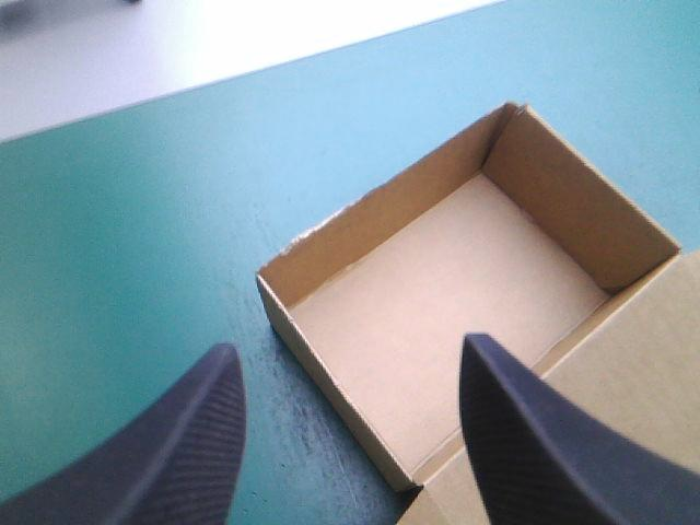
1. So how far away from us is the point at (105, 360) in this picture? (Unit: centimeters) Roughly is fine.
49
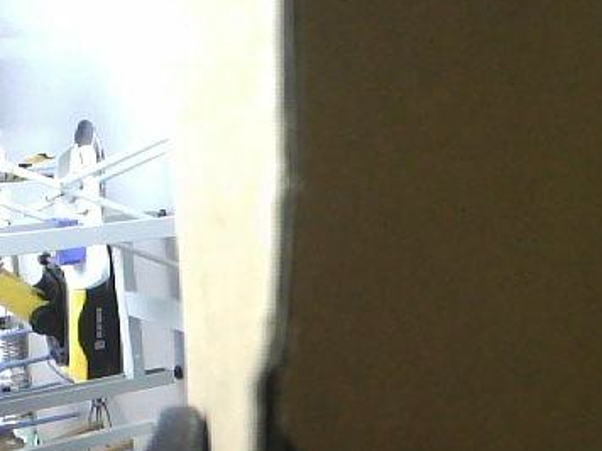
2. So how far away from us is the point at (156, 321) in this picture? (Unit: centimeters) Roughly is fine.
299
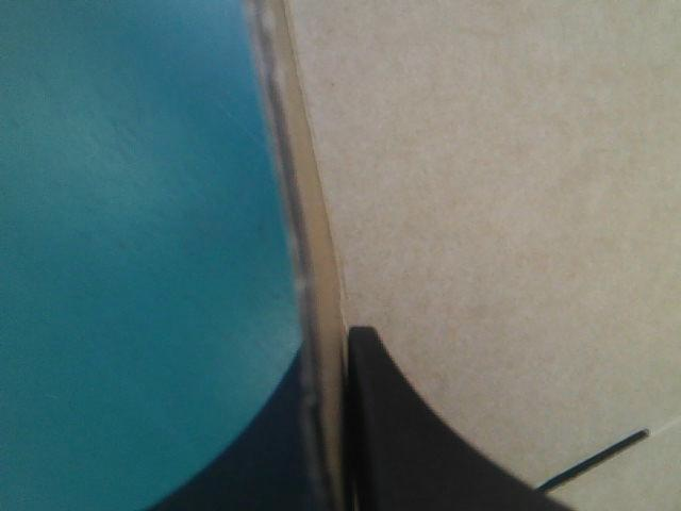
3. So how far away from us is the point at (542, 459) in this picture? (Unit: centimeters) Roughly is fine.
25
